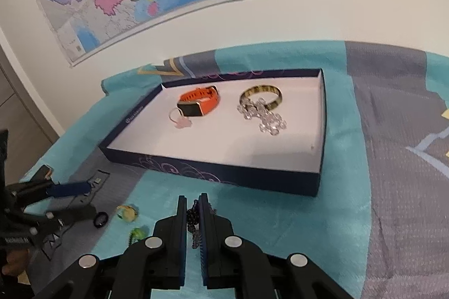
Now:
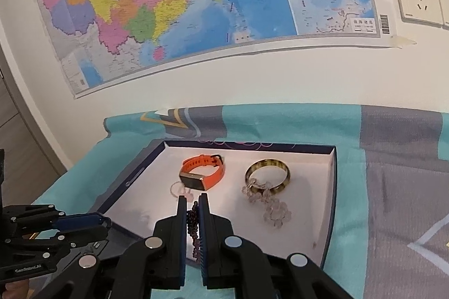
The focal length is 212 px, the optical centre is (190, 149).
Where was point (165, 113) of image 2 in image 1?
[161, 63]
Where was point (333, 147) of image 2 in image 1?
[320, 70]
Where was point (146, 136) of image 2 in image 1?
[143, 88]
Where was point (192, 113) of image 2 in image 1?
[187, 60]
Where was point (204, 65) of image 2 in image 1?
[196, 14]
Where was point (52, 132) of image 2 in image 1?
[49, 108]
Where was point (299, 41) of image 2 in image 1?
out of view
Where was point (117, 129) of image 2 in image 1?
[115, 88]
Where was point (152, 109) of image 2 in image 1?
[147, 63]
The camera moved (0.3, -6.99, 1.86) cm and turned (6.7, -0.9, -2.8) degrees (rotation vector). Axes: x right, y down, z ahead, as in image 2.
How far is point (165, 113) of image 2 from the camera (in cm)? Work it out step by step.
Same point in image 1: (161, 63)
Lens distortion: too large to triangulate
Estimated depth ≈ 48.7 cm
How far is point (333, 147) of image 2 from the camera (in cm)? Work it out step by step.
Same point in image 1: (320, 70)
Lens distortion: too large to triangulate
Estimated depth ≈ 22.6 cm
